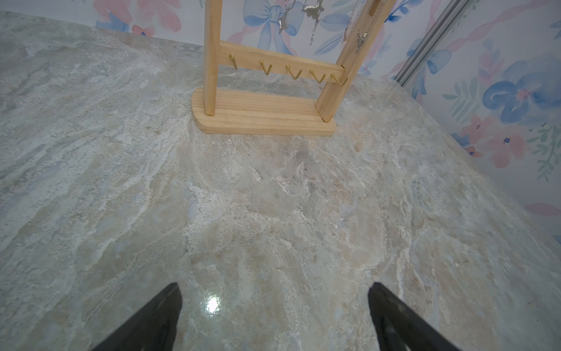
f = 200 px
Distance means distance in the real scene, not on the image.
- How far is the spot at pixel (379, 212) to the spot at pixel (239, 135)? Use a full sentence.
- The actual distance between the spot at pixel (379, 212) and the spot at pixel (239, 135) is close to 9.2 inches.
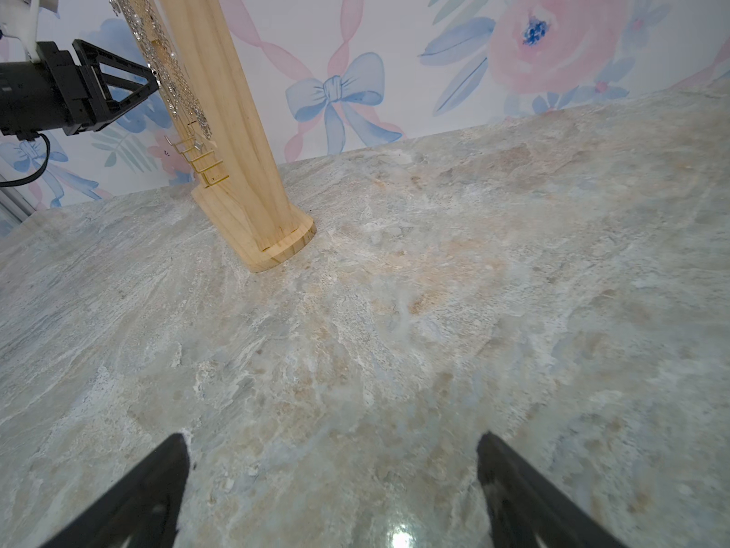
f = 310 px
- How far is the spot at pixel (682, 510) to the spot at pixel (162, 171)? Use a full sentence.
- The actual distance between the spot at pixel (682, 510) and the spot at pixel (162, 171) is close to 27.1 inches.
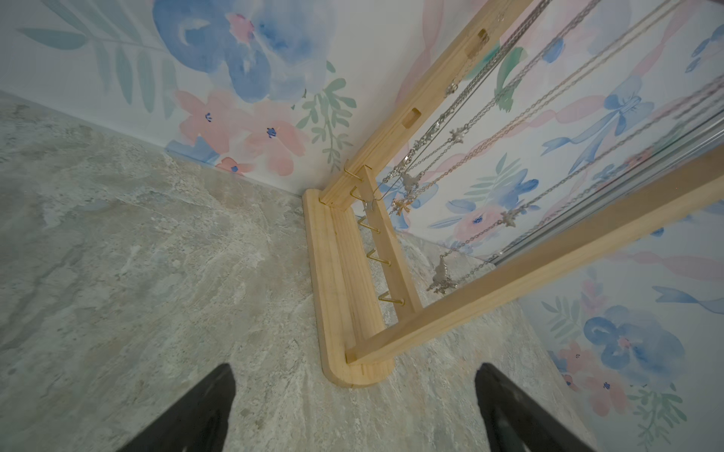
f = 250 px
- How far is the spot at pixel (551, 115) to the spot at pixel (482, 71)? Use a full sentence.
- The actual distance between the spot at pixel (551, 115) and the spot at pixel (482, 71) is close to 7.1 inches.
